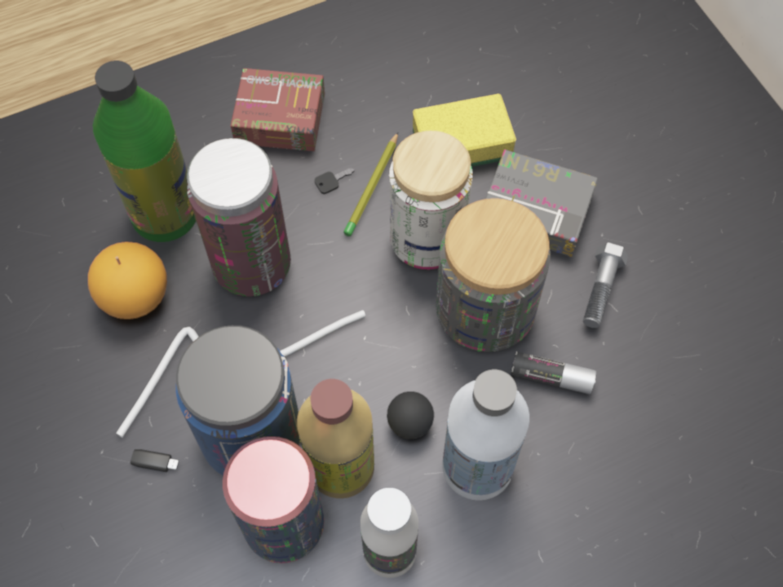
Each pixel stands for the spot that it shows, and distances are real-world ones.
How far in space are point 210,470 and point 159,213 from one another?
0.761ft

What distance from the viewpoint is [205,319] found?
0.95 meters

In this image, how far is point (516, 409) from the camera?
75.6 centimetres

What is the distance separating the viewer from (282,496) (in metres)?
0.75

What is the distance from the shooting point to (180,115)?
1048mm

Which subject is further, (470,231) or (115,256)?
(115,256)

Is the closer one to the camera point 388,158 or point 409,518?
point 409,518

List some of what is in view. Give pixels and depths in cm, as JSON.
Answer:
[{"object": "ball", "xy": [410, 415], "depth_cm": 86.4}, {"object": "plug", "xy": [153, 461], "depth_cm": 87.8}]

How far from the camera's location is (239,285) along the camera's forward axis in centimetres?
93.3

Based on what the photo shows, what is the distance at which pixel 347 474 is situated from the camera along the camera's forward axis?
81.6 cm

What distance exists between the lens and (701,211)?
39.24 inches

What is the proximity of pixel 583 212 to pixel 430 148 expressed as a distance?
17.4 cm

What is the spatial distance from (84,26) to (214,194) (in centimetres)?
148.9

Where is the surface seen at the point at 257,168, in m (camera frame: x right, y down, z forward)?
(-0.106, -0.099, 0.838)

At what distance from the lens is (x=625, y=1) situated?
1114mm

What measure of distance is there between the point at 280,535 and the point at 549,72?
21.93 inches

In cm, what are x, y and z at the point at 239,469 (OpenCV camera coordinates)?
(-10.9, 12.6, 75.7)

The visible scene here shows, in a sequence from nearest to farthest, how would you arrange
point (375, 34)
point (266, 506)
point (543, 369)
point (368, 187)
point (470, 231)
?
point (266, 506) < point (470, 231) < point (543, 369) < point (368, 187) < point (375, 34)
